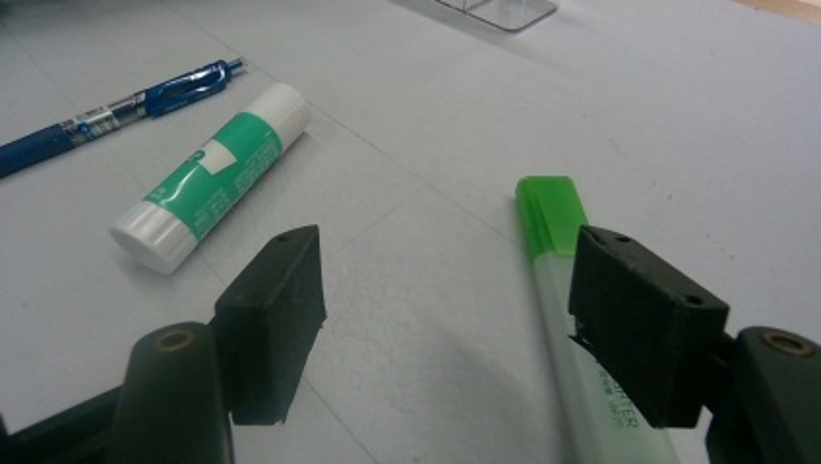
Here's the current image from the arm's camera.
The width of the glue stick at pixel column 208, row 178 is 2.4 centimetres.
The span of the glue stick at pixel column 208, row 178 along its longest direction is 9.7 centimetres.
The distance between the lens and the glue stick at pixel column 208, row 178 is 16.0 centimetres.
